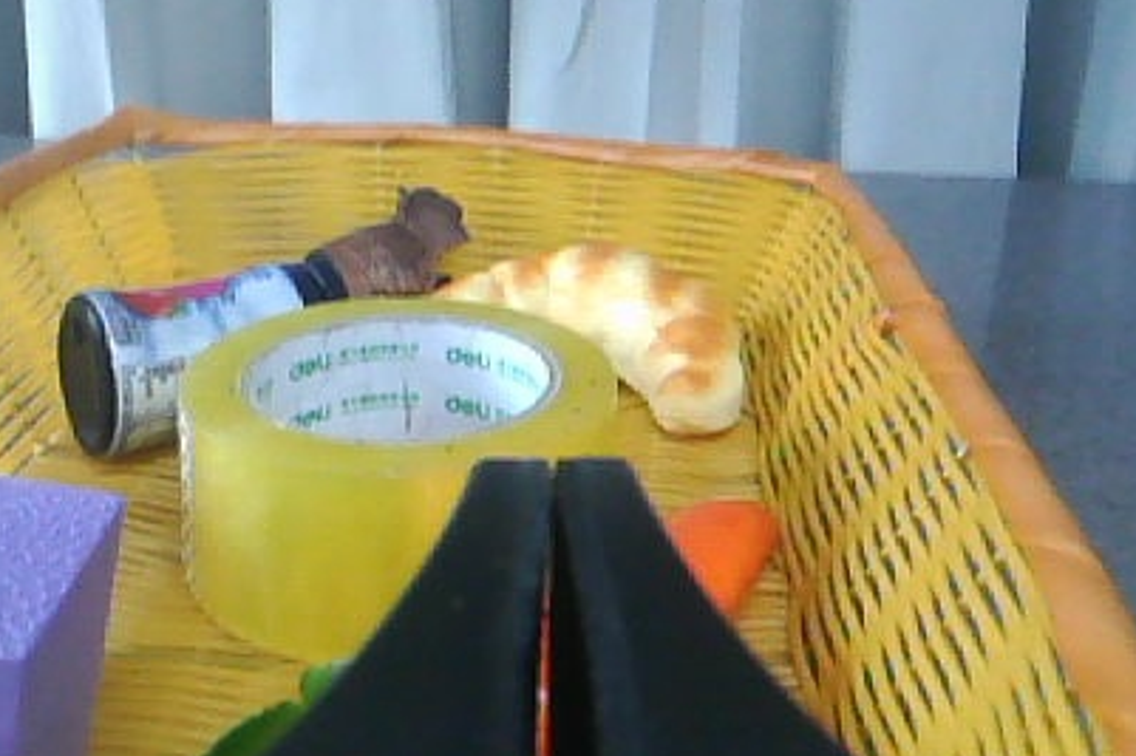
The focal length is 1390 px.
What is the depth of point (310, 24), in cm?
76.7
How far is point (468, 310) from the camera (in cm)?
40.3
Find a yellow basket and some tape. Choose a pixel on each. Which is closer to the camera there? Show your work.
Yellow basket: at (939, 607), depth: about 27.2 cm
Tape: at (284, 457), depth: about 31.1 cm
Comparison: 27.2 < 31.1
Answer: yellow basket
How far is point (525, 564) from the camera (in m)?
0.09
